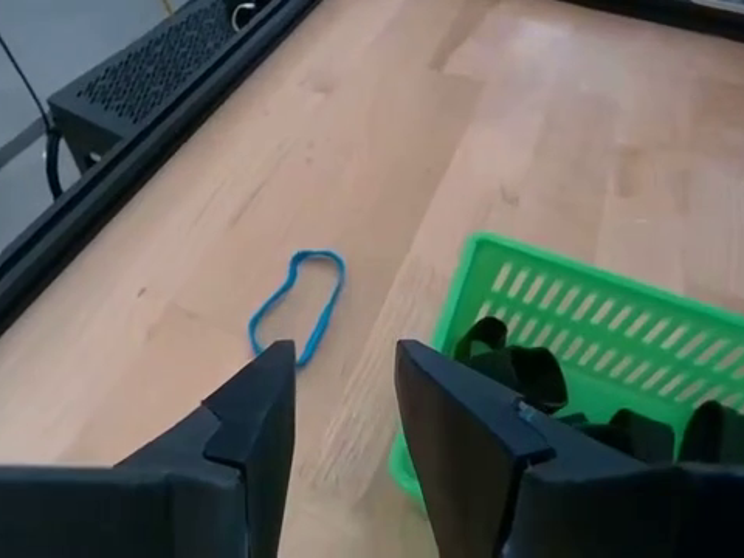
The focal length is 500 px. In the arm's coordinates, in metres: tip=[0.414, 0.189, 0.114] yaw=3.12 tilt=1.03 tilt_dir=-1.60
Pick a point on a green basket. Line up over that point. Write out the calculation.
Green basket: at (659, 354)
Spot straight below the gripper: (326, 514)
Gap right in the image: about 0.140 m
Gap up in the image: about 0.054 m
Image right, in the arm's axes = (cos(yaw), sin(yaw)) = (cos(3.12), sin(3.12)) = (-1.000, 0.022)
Image up, in the arm's axes = (-sin(yaw), cos(yaw)) = (-0.022, -1.000)
Move = gap right * image right + gap up * image up = 0.140 * (-1.000, 0.022) + 0.054 * (-0.022, -1.000) = (-0.141, -0.051) m
Goal = tip + move = (0.414, 0.189) + (-0.141, -0.051) = (0.273, 0.138) m
Length of the move = sqrt((-0.141)^2 + (-0.051)^2) = 0.150 m
Lined up before moving (within 0.02 m)? 0.150 >= 0.02, so no
